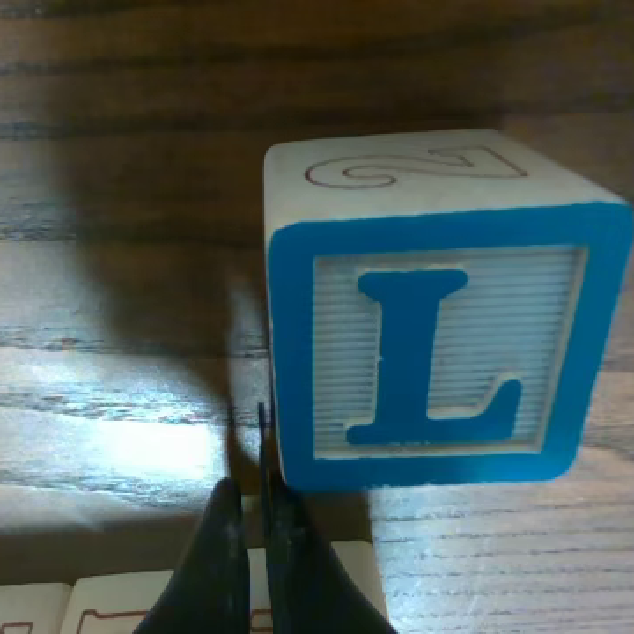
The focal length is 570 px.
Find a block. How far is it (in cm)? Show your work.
Location: (446, 245)
Edges: (271, 316), (615, 299)
Size in pixels = sqrt((615 - 271)**2 + (316 - 299)**2) = 344 px
True size ~ 2.9 cm
Distance = focal length * true size / size in pixels = 570 * 2.9 / 344 = 4.8 cm
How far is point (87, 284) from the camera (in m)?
0.083
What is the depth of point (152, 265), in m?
0.082
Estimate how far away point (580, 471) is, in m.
0.097
